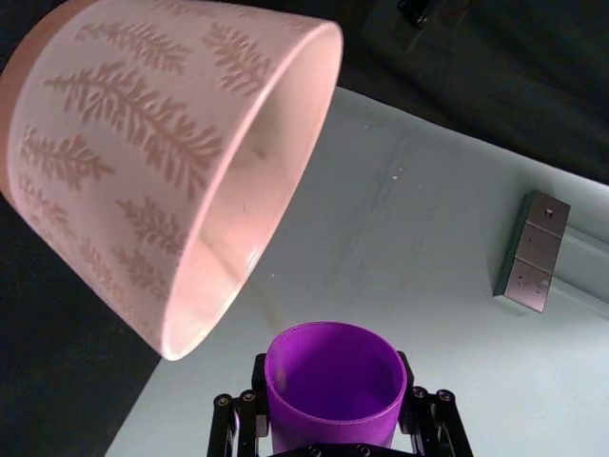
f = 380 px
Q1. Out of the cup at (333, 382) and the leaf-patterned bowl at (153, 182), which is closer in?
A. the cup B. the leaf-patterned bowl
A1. B.

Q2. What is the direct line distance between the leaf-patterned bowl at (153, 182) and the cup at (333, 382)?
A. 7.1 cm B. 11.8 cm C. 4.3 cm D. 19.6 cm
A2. B.

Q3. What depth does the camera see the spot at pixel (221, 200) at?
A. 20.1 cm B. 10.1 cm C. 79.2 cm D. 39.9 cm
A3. A.

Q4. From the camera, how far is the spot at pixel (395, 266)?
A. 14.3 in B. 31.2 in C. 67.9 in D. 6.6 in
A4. B.

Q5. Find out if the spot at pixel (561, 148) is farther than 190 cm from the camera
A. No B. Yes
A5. A.

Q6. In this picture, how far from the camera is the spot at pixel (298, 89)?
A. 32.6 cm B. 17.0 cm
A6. B.

